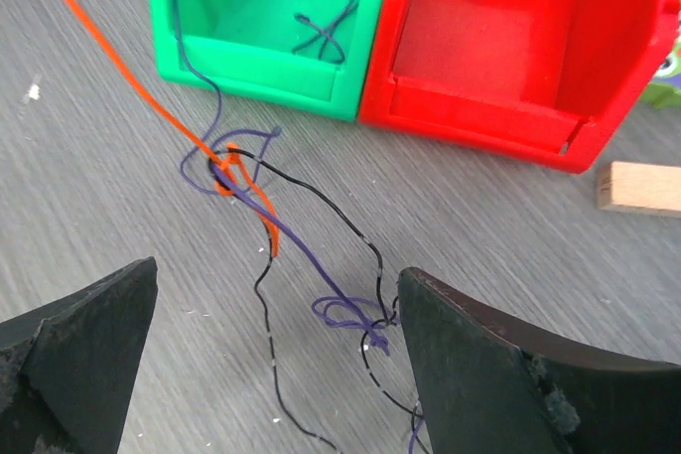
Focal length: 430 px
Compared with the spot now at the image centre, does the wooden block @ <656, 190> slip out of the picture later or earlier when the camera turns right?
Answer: later
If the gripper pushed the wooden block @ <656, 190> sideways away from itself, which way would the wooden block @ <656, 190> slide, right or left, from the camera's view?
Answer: right
